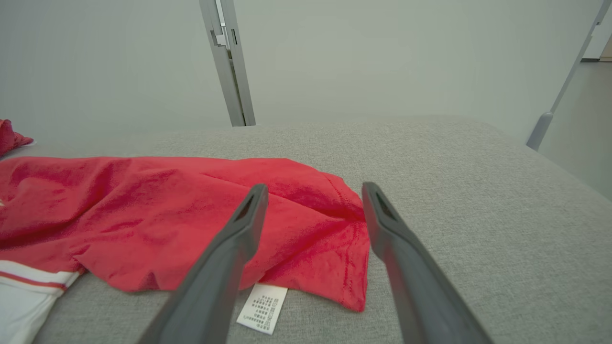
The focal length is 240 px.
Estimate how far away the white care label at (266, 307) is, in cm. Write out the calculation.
Physical span ≈ 2.6 cm
Edge pixels: (246, 300), (280, 312)
Apparent span = √((280 − 246)² + (312 − 300)²) = 36 px
Distance from the camera = focal length × physical span / apparent span = 240 × 2.6 / 36 = 17.3 cm
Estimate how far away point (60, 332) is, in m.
0.155
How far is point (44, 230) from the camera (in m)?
0.208
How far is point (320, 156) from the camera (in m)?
0.315
